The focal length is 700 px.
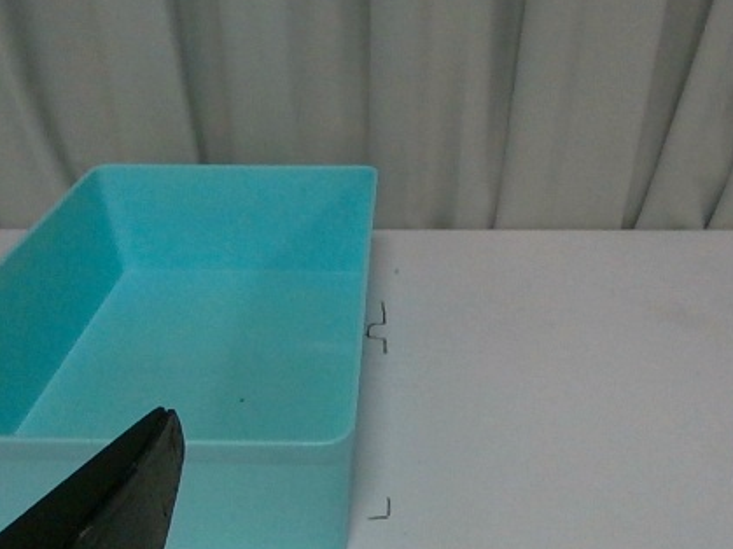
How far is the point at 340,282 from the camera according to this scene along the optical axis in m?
0.623

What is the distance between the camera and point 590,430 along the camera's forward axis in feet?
1.524

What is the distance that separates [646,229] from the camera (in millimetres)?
682

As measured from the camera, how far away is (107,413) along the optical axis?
479mm

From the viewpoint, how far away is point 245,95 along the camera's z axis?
1.940ft

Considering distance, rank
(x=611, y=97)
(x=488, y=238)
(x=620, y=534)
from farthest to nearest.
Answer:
(x=488, y=238) → (x=611, y=97) → (x=620, y=534)

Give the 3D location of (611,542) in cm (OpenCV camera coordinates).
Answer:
(13.9, 15.2, 39.1)

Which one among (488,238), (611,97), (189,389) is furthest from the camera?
(488,238)

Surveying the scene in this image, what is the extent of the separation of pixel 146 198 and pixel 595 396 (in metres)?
0.396

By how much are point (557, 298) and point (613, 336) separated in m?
0.070

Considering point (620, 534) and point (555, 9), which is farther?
point (555, 9)

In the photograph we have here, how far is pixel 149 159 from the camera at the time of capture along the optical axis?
61.3 cm

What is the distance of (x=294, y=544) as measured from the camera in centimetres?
36.7

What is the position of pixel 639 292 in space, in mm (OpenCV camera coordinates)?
(249, 17, 629)

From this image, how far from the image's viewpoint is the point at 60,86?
1.974ft

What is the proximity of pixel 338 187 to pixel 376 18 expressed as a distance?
13.9cm

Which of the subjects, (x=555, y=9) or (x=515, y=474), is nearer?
(x=515, y=474)

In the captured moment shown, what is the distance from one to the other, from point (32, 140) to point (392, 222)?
0.324 meters

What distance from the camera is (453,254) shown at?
0.684 m

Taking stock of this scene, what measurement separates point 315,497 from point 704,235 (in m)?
0.558

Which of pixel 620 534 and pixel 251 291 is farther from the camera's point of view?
pixel 251 291

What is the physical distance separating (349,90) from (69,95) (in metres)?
0.242

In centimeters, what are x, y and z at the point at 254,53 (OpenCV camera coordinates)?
(-9.1, -18.1, 57.2)
